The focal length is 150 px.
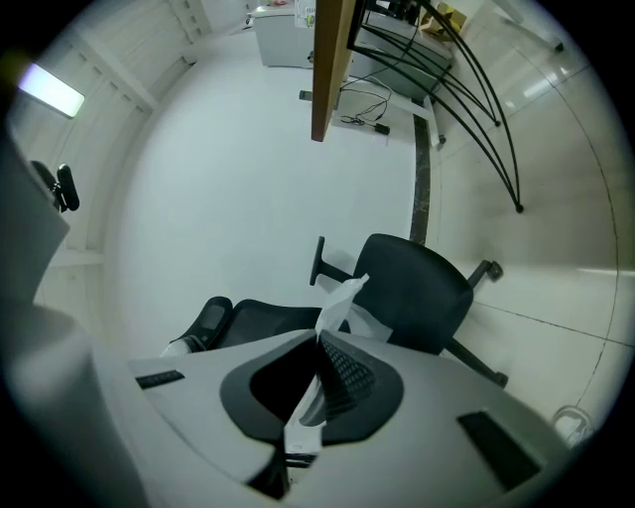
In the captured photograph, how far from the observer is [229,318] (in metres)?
0.635

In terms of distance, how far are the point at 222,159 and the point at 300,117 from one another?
0.565 m

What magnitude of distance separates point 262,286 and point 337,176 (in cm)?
75.0

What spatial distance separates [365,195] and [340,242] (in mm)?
309

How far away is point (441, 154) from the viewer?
2.250 ft

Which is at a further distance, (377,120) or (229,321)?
(377,120)

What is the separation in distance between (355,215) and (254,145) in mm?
756

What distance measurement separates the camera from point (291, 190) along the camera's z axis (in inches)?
30.90

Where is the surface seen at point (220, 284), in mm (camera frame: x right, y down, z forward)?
(-552, 179, 771)

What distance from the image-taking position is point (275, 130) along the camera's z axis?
2.525 feet

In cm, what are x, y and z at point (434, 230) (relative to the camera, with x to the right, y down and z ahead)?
(70.5, -13.5, 75.5)

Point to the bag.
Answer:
(341, 297)

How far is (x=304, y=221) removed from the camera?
790mm

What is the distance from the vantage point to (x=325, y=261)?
791 mm

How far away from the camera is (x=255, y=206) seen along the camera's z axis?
0.777 metres

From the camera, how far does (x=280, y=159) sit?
0.777 meters

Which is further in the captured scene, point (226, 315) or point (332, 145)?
point (332, 145)
